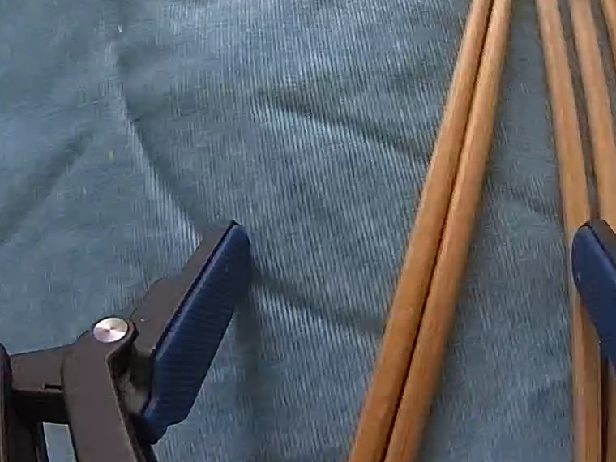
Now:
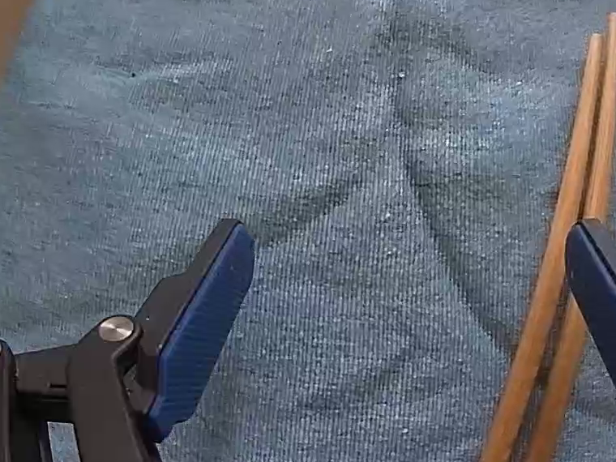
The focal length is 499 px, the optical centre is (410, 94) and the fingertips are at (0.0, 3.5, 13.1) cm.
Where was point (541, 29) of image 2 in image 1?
out of view
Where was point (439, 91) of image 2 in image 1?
[148, 30]
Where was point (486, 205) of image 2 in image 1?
[194, 120]
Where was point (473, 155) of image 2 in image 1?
[179, 77]
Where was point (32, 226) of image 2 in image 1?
out of view
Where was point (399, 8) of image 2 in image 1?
out of view
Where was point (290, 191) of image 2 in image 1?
[43, 157]
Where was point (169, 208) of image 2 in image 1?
out of view
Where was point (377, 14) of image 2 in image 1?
out of view
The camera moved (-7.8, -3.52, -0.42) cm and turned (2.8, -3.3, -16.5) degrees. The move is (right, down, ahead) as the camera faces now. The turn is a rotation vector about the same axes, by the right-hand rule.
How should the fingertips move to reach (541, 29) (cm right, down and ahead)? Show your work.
Match in image 1: out of view, so can't triangulate
Depth ≈ 17.6 cm
Right of the camera ≈ 4.8 cm
Down from the camera ≈ -2.4 cm
Offset = (right, down, depth) - fingertips = (4.8, -2.4, 17.6) - (0.0, 3.5, 13.1) = (4.8, -5.9, 4.5) cm
Between the fingers? no
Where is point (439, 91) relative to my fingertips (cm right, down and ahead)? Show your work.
Match in image 1: (148, 30)
Lens distortion: too large to triangulate
Depth ≈ 15.9 cm
Right of the camera = (x - centre x) · depth / focal length = (439 - 410) · 15.9 / 499 = 0.9 cm
Down from the camera = (y - centre y) · depth / focal length = (91 - 94) · 15.9 / 499 = -0.1 cm
Offset = (right, down, depth) - fingertips = (0.9, -0.1, 15.9) - (0.0, 3.5, 13.1) = (0.9, -3.6, 2.8) cm
Between the fingers? no
